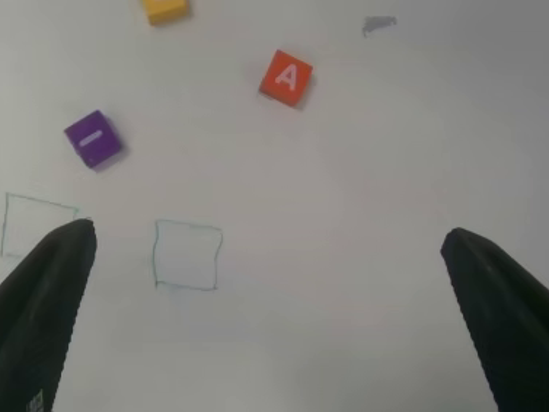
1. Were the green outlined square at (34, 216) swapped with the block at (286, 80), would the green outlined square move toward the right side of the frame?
Yes
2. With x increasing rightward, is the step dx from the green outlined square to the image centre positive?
Yes
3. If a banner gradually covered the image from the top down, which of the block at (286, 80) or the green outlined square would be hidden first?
The block
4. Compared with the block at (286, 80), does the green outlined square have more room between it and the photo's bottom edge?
No
